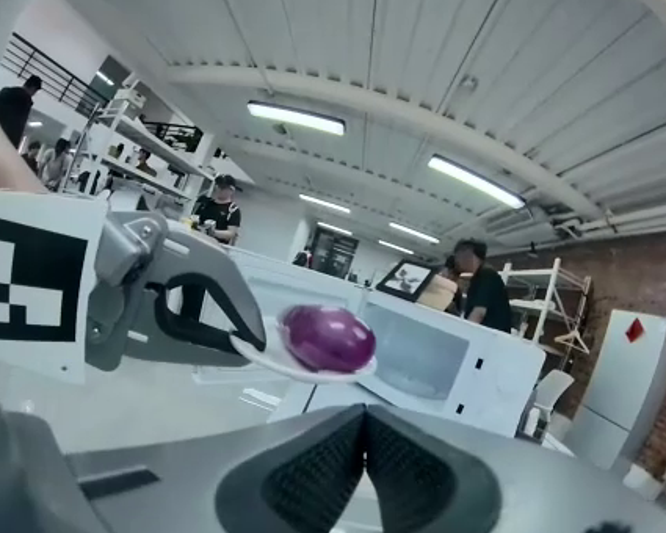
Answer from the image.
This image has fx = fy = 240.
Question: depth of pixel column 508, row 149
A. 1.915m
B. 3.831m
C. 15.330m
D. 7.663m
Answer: A

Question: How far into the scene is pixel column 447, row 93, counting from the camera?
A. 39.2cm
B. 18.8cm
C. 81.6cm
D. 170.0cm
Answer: D

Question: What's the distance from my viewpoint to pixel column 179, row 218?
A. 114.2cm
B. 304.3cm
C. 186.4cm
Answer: B

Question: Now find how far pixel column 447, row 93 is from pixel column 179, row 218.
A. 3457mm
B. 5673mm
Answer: A

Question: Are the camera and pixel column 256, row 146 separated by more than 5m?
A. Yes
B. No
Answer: B

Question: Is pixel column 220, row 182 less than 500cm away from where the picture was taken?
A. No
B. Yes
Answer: B

